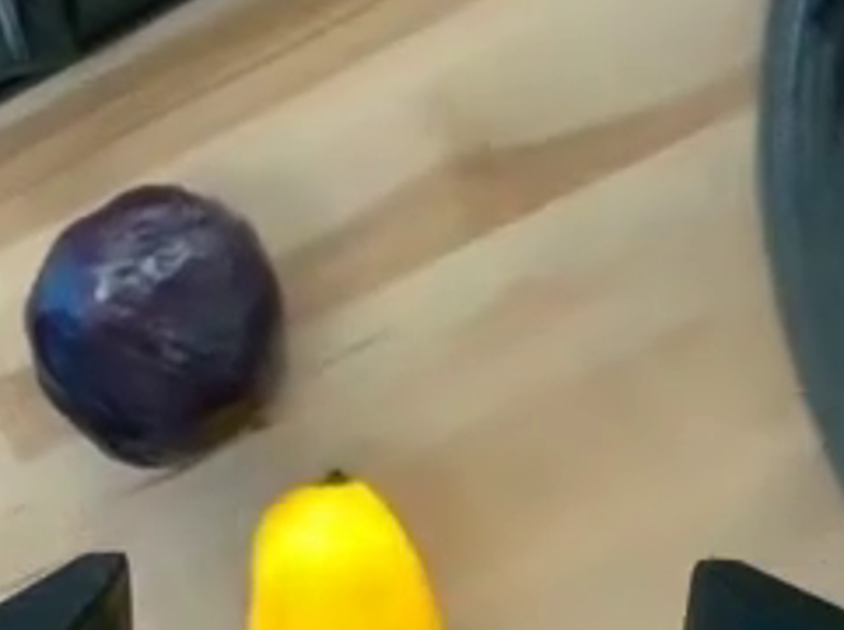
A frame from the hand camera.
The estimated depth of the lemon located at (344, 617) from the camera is 26.3 centimeters.
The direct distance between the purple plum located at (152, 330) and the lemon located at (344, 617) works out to 7.9 centimeters.
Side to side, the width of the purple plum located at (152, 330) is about 6.2 centimeters.
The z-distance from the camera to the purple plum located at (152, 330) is 25.9 centimeters.
